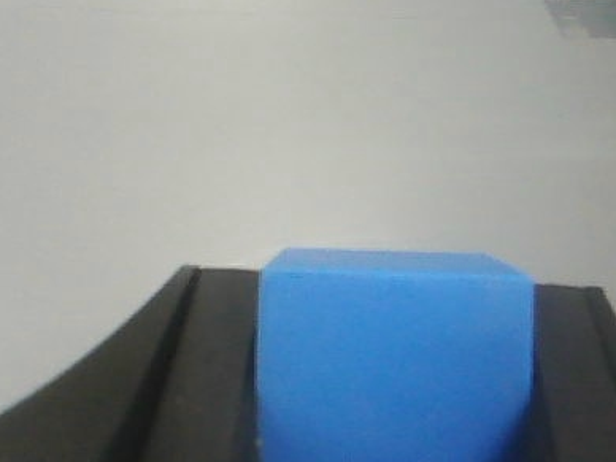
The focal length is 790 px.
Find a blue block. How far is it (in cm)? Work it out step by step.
Pixel: (396, 413)
Edge pixels: (259, 400), (528, 402)
Apparent size = √((528 - 259)² + (402 - 400)²) = 269 px
Real size ≈ 3.3 cm
Depth = focal length × real size / apparent size = 790 × 3.3 / 269 = 9.7 cm
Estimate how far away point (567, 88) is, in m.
1.656
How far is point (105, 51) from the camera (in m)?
1.510
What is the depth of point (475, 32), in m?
1.721
